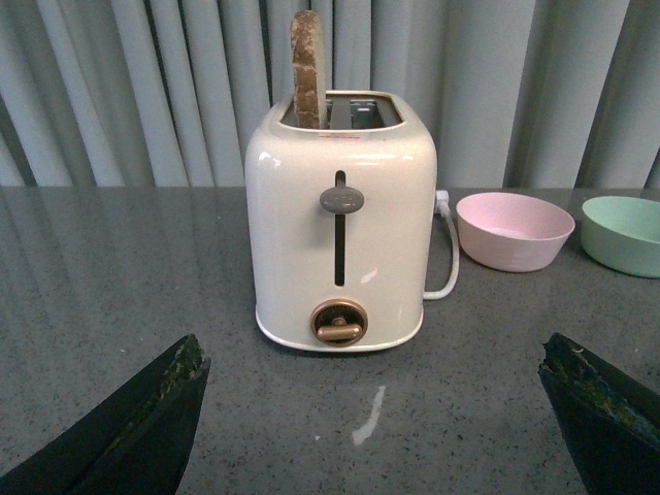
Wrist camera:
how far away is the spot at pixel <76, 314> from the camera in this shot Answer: About 14.0 inches from the camera.
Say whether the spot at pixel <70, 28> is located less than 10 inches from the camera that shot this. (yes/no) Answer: No
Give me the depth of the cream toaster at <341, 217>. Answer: That's 9.1 inches.
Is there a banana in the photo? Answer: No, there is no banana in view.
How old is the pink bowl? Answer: The photo can't show how old the pink bowl is.
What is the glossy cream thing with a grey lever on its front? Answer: It is a toaster.
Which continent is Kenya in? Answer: Kenya is in Africa.
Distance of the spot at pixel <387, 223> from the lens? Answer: Looks like 9.7 inches.
